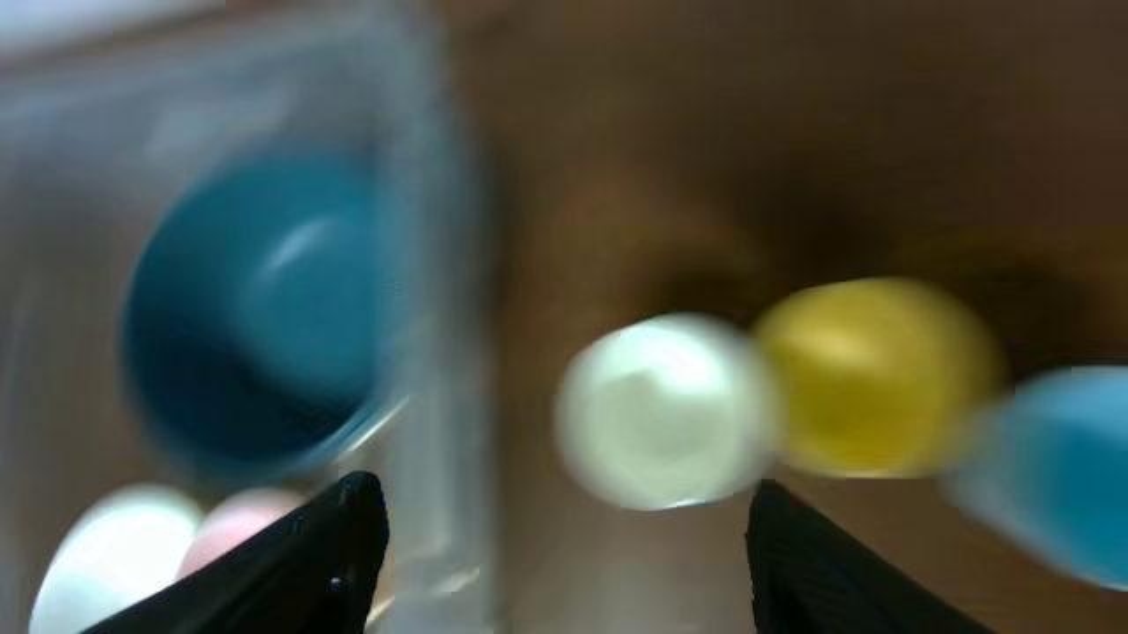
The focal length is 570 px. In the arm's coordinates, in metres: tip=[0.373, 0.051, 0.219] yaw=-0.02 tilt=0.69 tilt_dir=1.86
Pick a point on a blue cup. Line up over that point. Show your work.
Blue cup: pixel (1058, 476)
Where the gripper would land: (647, 479)
Gap right in the picture: about 0.150 m
Gap up in the picture: about 0.004 m
Picture right, in the arm's axes = (cos(yaw), sin(yaw)) = (cos(-0.02), sin(-0.02)) = (1.000, -0.020)
Picture up, in the arm's axes = (-sin(yaw), cos(yaw)) = (0.020, 1.000)
Move = gap right * picture right + gap up * picture up = 0.150 * (1.000, -0.020) + 0.004 * (0.020, 1.000) = (0.150, 0.001) m
Target = tip + move = (0.373, 0.051) + (0.150, 0.001) = (0.523, 0.052) m
Distance to move = sqrt(0.150^2 + 0.001^2) = 0.150 m
Lined up before moving (within 0.02 m)? 0.150 >= 0.02, so no
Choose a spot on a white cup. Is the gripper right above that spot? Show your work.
White cup: pixel (661, 409)
Where the gripper would land: (647, 479)
Gap right in the picture: about 0.006 m
Gap up in the picture: about 0.029 m
Picture right, in the arm's axes = (cos(yaw), sin(yaw)) = (cos(-0.02), sin(-0.02)) = (1.000, -0.020)
Picture up, in the arm's axes = (-sin(yaw), cos(yaw)) = (0.020, 1.000)
Move = gap right * picture right + gap up * picture up = 0.006 * (1.000, -0.020) + 0.029 * (0.020, 1.000) = (0.007, 0.029) m
Target = tip + move = (0.373, 0.051) + (0.007, 0.029) = (0.380, 0.080) m
Distance to move = sqrt(0.007^2 + 0.029^2) = 0.030 m
Lined up (within 0.02 m)? 0.030 >= 0.02, so no
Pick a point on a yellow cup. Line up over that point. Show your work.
Yellow cup: pixel (876, 374)
Where the gripper would land: (647, 479)
Gap right in the picture: about 0.093 m
Gap up in the picture: about 0.043 m
Picture right, in the arm's axes = (cos(yaw), sin(yaw)) = (cos(-0.02), sin(-0.02)) = (1.000, -0.020)
Picture up, in the arm's axes = (-sin(yaw), cos(yaw)) = (0.020, 1.000)
Move = gap right * picture right + gap up * picture up = 0.093 * (1.000, -0.020) + 0.043 * (0.020, 1.000) = (0.094, 0.041) m
Target = tip + move = (0.373, 0.051) + (0.094, 0.041) = (0.467, 0.092) m
Distance to move = sqrt(0.094^2 + 0.041^2) = 0.103 m
Lined up before moving (within 0.02 m)? 0.103 >= 0.02, so no
